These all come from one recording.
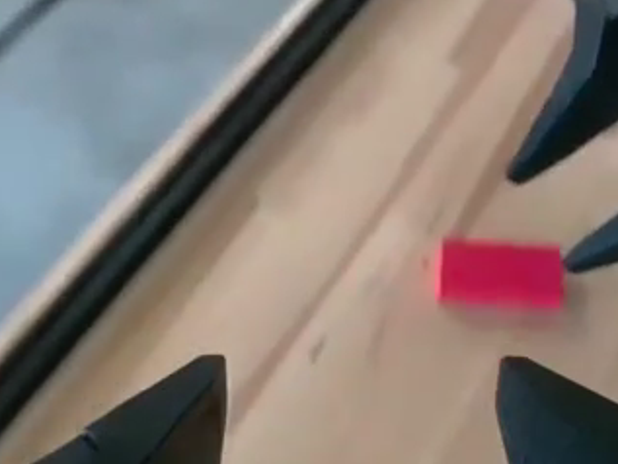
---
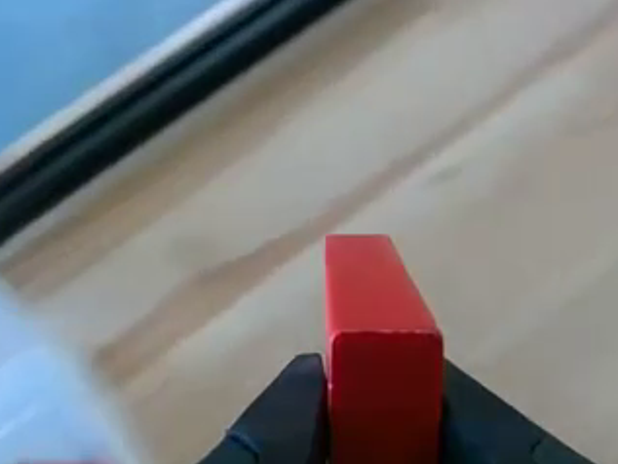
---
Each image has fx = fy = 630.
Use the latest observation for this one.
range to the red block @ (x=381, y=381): 7.8 centimeters.
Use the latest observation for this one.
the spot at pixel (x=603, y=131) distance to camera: 29.7 centimeters.
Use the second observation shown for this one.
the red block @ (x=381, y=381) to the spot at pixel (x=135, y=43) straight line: 158.9 centimeters.
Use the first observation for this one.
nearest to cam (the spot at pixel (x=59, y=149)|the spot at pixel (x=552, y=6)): The spot at pixel (x=552, y=6).
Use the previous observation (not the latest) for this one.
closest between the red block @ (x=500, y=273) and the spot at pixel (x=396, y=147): The red block @ (x=500, y=273).
